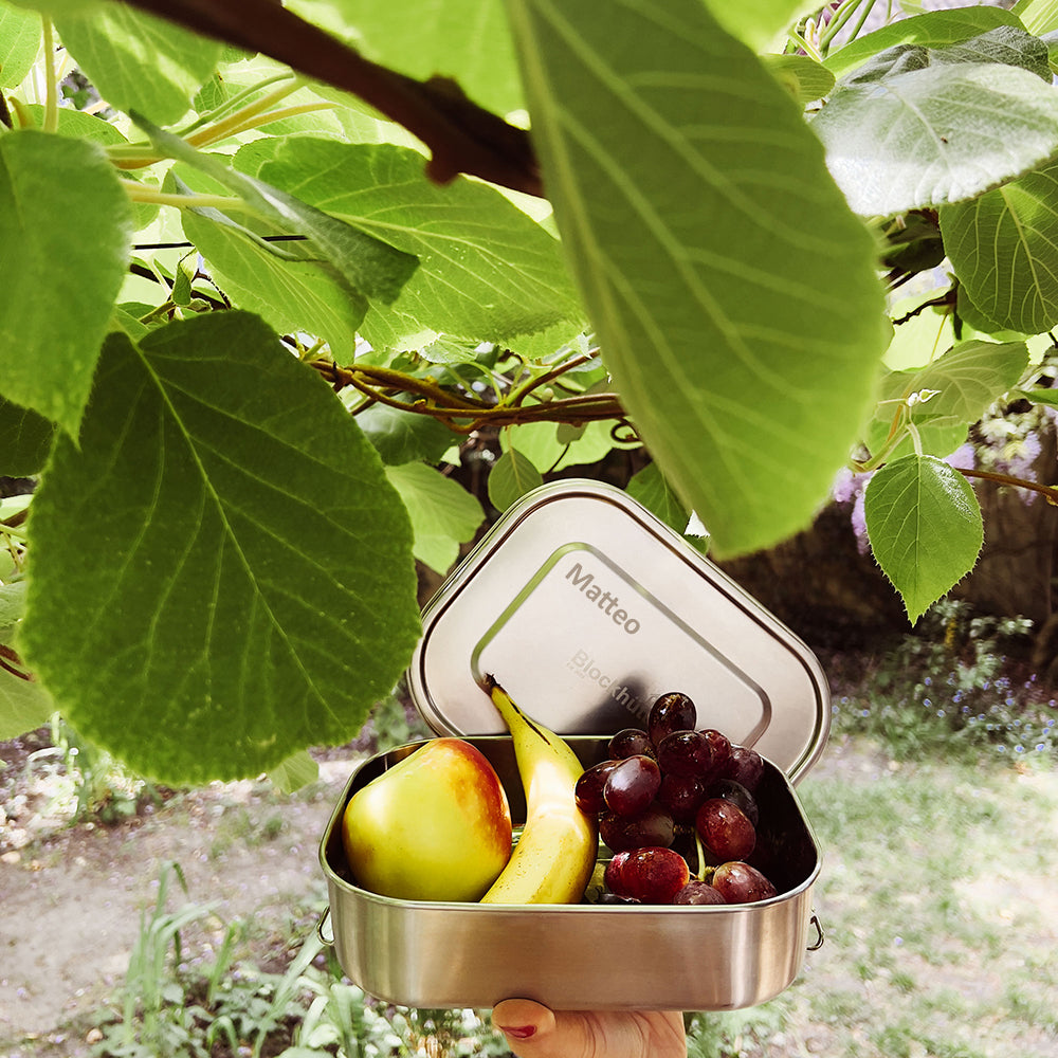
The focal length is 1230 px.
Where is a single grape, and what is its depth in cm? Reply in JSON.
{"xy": [637, 828], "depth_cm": 47.1}
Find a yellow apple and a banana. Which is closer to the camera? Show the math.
Yellow apple: pixel (431, 825), depth ≈ 44.4 cm
Banana: pixel (547, 818), depth ≈ 49.4 cm
Depths: 44.4 < 49.4
Closer: yellow apple
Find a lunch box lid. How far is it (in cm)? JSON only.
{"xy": [610, 633], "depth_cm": 53.6}
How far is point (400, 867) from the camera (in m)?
0.440
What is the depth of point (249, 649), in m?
0.257
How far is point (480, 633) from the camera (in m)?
0.540
